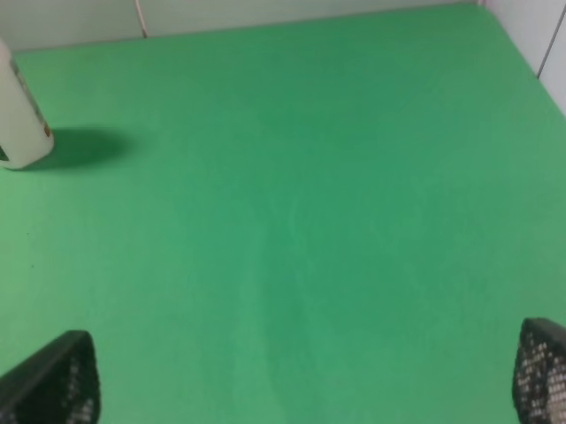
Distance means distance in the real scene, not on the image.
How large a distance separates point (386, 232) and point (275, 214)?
0.093m

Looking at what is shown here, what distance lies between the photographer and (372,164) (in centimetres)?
48.3

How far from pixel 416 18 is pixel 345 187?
0.293 metres

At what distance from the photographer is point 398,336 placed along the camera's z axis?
371mm

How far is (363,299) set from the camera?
15.41 inches

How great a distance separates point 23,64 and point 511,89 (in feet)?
1.724

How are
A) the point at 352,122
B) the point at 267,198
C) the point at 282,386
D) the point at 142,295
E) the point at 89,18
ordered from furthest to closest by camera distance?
the point at 89,18, the point at 352,122, the point at 267,198, the point at 142,295, the point at 282,386

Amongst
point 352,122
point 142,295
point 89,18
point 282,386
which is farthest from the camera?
point 89,18

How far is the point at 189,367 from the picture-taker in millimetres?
362

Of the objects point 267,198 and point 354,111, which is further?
point 354,111

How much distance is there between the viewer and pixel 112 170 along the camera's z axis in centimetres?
49.1

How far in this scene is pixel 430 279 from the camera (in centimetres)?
40.0

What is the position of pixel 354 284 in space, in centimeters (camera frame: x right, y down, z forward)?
(5.5, 5.2, 40.0)

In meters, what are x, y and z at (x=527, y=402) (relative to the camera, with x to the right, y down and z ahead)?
(0.049, 0.037, 0.107)

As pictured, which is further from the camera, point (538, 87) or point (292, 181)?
point (538, 87)

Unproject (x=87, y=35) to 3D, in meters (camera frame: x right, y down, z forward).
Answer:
(-0.217, -0.203, 0.607)

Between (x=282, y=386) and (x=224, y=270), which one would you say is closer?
(x=282, y=386)

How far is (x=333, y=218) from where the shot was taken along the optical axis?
44.3cm

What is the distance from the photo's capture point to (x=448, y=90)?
0.548 metres

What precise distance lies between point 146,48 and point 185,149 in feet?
0.605

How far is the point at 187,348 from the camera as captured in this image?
1.220 ft

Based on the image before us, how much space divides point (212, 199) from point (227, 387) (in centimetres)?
17.0

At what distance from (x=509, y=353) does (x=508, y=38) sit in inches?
15.50
